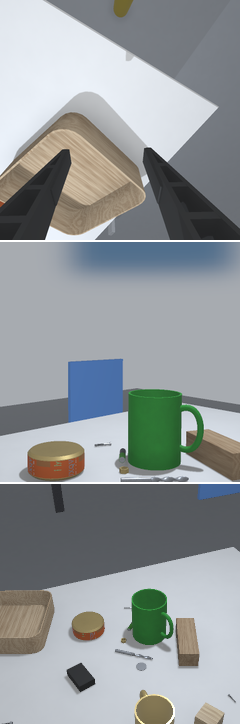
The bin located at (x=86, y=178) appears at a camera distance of 274mm.
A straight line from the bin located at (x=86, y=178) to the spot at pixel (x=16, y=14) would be 280mm long.
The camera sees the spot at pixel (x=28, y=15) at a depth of 153mm.
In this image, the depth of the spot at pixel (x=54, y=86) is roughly 191mm.
